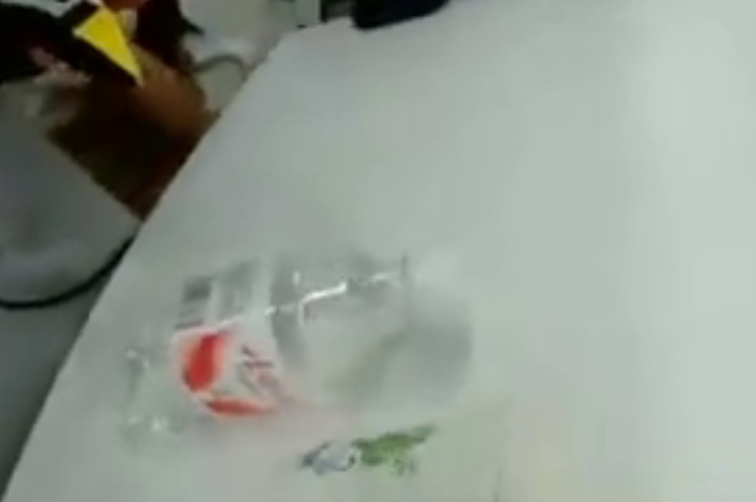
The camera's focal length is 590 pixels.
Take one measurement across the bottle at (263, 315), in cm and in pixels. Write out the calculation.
Actual size ≈ 6.2 cm
Edge pixels: (255, 259), (278, 414)
Size in the image = √((278 - 255)² + (414 - 259)²) = 157 px
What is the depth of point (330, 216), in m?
0.324
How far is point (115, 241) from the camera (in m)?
0.379
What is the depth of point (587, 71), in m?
0.352
